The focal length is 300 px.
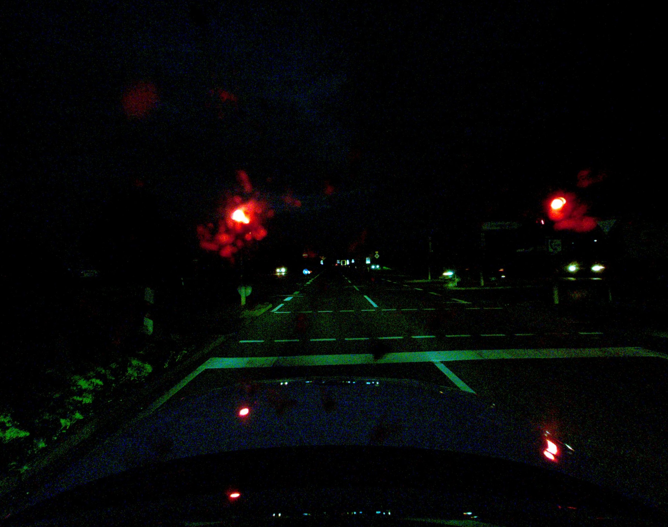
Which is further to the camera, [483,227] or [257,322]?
[483,227]

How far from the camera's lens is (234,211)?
1050 cm

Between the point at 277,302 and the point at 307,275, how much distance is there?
983 inches

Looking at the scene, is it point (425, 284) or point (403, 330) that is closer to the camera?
point (403, 330)

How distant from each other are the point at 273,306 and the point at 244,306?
1155mm

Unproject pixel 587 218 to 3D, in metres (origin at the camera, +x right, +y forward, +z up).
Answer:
(8.72, 10.66, 1.52)

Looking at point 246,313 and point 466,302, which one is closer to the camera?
point 246,313

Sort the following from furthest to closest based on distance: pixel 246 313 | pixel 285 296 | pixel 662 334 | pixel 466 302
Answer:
pixel 285 296
pixel 466 302
pixel 246 313
pixel 662 334

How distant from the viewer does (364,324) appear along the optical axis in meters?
7.51

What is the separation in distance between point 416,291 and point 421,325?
31.2ft

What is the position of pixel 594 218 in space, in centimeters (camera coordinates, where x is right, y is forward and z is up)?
(892, 1064, 154)

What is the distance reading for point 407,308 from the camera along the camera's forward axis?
10.2 m

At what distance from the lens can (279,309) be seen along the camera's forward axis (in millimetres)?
10328

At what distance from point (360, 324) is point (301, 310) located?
3308mm

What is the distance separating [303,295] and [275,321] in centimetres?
691

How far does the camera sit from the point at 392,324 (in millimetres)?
7444

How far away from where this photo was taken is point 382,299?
12710mm

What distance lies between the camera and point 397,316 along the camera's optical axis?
343 inches

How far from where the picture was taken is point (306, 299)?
1344 centimetres

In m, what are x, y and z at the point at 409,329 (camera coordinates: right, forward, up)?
(1.73, 6.96, -1.50)

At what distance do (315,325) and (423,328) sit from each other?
8.48 feet

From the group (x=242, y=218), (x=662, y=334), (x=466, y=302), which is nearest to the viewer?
(x=662, y=334)

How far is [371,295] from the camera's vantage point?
14281 millimetres
